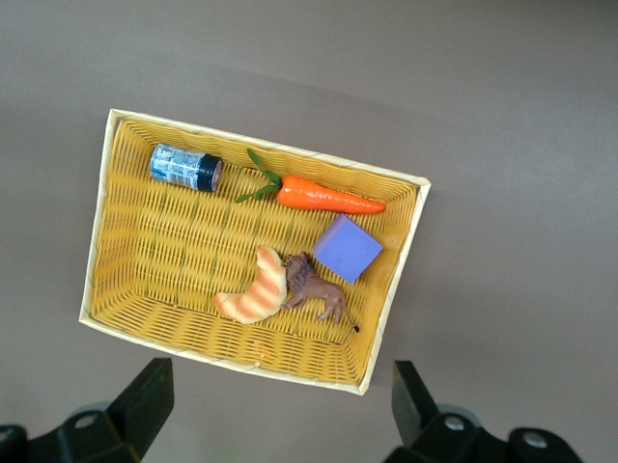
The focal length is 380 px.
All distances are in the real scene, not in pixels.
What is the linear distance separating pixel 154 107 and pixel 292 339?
0.372m

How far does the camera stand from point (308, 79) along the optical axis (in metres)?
0.492

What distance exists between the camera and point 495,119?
0.497 metres

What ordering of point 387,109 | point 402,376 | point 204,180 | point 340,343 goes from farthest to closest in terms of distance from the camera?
1. point 340,343
2. point 387,109
3. point 204,180
4. point 402,376

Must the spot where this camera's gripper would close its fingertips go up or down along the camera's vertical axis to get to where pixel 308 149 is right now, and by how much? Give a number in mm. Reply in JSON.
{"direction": "up", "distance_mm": 172}

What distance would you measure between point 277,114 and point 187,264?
244 millimetres

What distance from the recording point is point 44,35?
48.7cm

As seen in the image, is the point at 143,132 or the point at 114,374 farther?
the point at 114,374

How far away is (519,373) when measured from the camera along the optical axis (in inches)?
21.72

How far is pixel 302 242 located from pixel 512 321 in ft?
1.069

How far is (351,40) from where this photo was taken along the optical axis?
0.484 metres

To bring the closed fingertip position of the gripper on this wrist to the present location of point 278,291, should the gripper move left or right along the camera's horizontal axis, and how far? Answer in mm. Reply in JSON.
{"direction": "left", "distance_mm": 33}

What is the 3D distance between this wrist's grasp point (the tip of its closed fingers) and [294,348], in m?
0.371

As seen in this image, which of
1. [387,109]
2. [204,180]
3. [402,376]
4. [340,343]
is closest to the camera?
[402,376]

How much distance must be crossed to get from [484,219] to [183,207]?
0.417 meters

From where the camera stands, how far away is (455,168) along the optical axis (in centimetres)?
50.7

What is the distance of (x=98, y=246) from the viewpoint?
473 millimetres

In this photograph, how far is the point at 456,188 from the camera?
51.1cm

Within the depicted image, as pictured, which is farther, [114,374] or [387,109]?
[114,374]

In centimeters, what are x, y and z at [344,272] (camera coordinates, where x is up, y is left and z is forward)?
(-4.9, -4.1, 46.7)

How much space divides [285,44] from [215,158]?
6.91 inches

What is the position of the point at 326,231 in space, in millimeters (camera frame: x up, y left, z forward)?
(1, -20, 496)

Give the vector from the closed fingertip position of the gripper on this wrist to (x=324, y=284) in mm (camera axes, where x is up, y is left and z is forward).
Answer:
(-9, -29, 344)

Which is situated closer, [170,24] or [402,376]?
[402,376]

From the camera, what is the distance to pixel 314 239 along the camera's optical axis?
521 mm

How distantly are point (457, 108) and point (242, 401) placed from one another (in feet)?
1.713

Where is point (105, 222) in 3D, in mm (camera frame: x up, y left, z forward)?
(14, 262, 472)
